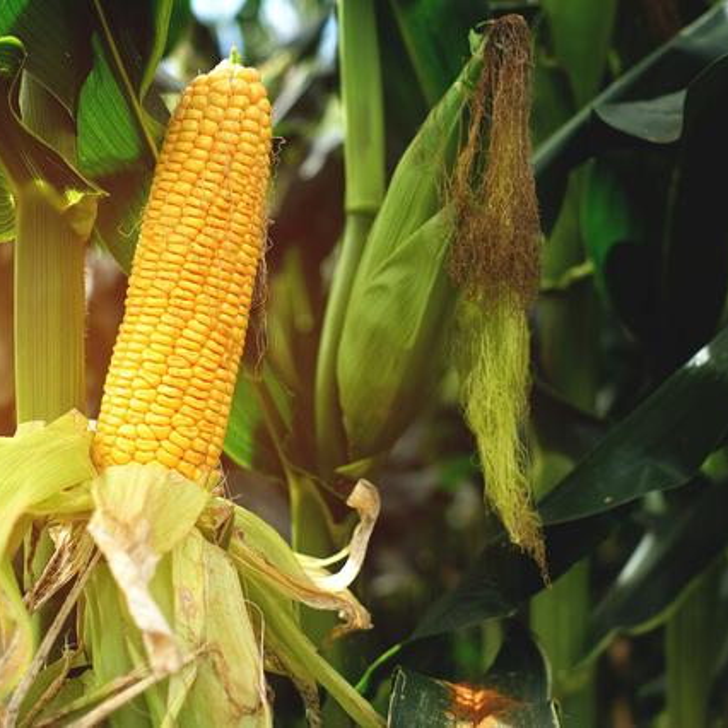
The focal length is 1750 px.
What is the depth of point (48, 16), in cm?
78.6
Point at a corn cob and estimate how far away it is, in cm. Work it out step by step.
Pixel: (190, 282)
Edges: (152, 460), (234, 64)
Size in pixels = √((234 − 152)² + (460 − 64)²) = 404 px
Physical size ≈ 17.5 cm
Depth = focal length × physical size ÷ size in pixels = 1750 × 17.5 ÷ 404 = 75.8 cm
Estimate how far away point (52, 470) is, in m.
0.725
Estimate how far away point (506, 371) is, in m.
0.832
